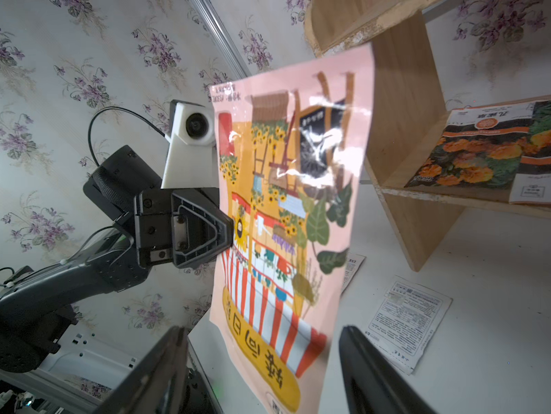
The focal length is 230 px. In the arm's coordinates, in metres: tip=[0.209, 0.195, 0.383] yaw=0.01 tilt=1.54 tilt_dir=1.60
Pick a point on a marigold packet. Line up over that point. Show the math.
Marigold packet: pixel (292, 115)
Where the gripper would land: (298, 375)
Error right in the picture ≈ 0.052 m, after correcting for the viewing angle (in raw pixels, the point is left of the landing spot)
Error up in the picture ≈ 0.042 m
Picture right, in the arm's axes = (cos(yaw), sin(yaw)) = (cos(0.01), sin(0.01)) = (1.000, 0.010)
Picture up, in the arm's axes = (-sin(yaw), cos(yaw)) = (-0.010, 1.000)
Move = error right × picture right + error up × picture up = 0.052 × (1.000, 0.010) + 0.042 × (-0.010, 1.000) = (0.052, 0.043) m
Target = tip + move = (0.209, 0.195) + (0.052, 0.043) = (0.261, 0.238) m
Length of the move = √(0.052² + 0.043²) = 0.067 m
Lined up already (within 0.02 m)? 0.067 ≥ 0.02, so no
